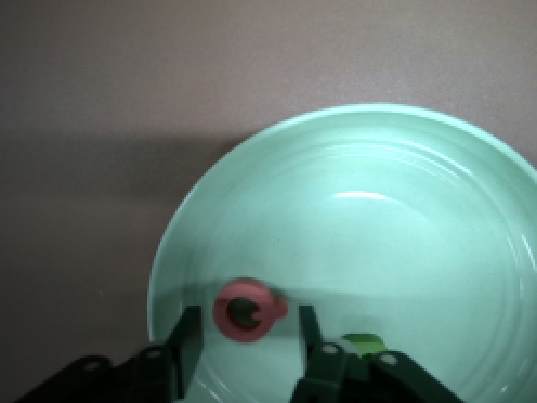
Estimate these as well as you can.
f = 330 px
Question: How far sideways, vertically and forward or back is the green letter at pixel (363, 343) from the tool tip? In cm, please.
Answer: right by 5.8 centimeters, down by 1.1 centimeters, back by 0.1 centimeters

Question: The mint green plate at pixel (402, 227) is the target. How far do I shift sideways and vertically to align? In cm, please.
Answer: right by 7.6 centimeters, up by 4.8 centimeters

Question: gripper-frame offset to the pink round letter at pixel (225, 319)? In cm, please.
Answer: left by 1.2 centimeters, up by 0.1 centimeters, back by 0.1 centimeters

